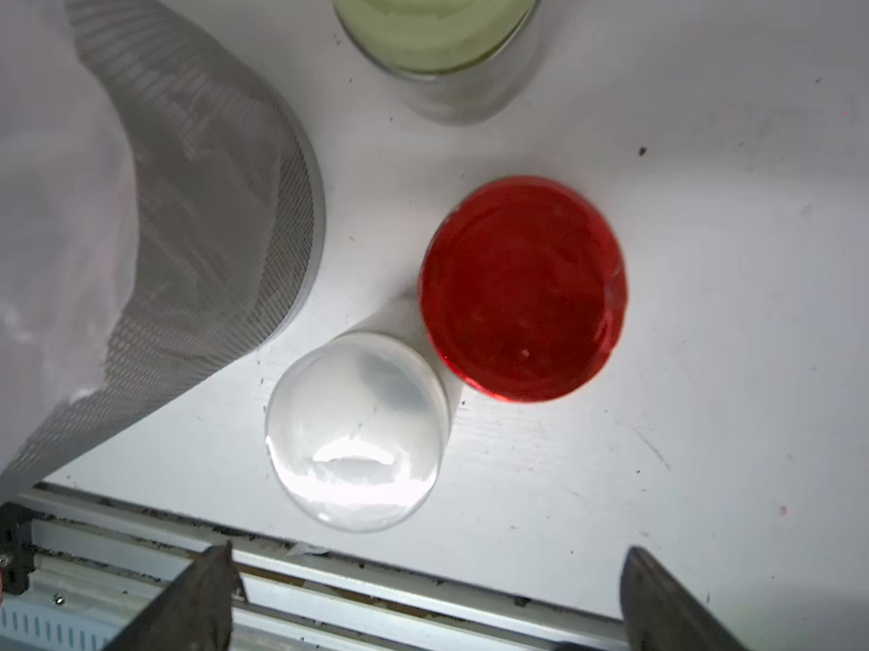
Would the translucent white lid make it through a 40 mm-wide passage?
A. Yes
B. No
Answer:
B
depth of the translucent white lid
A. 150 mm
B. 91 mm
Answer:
A
